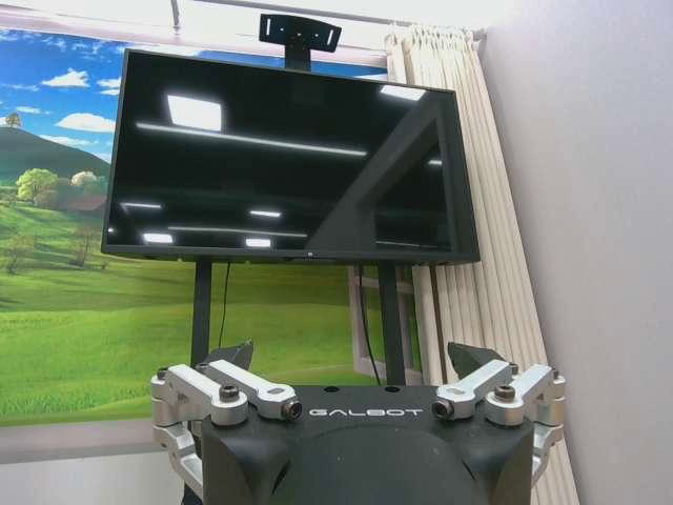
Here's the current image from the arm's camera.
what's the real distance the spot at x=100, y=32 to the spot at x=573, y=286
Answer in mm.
They're about 1700 mm apart.

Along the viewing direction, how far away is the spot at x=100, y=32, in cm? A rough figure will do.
138 cm or so.

